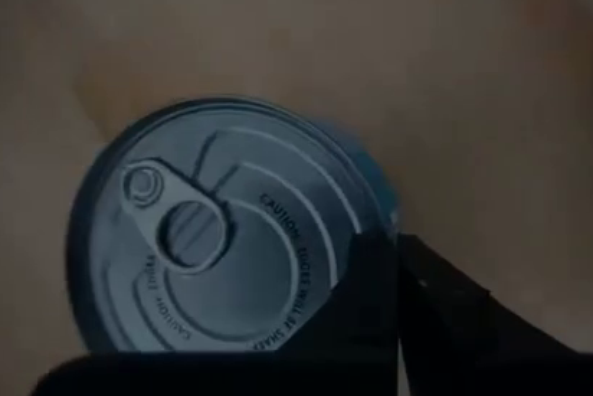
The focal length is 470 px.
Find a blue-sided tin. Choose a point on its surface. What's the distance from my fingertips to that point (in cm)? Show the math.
Where the fingertips would meet: pixel (406, 257), depth ~ 11.0 cm
Blue-sided tin: pixel (233, 192), depth ~ 10.8 cm
Forward = object depth - fingertip depth = 10.8 - 11.0 = -0.2 cm
Right of the fingertips ~ -4.0 cm
Down from the fingertips ~ -1.5 cm
Total distance = sqrt(forward**2 + right**2 + down**2) = sqrt((-0.2)**2 + (-4.0)**2 + (-1.5)**2) = 4.3 cm
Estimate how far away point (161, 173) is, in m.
0.109
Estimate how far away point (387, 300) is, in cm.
7.1
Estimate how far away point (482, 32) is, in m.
0.138
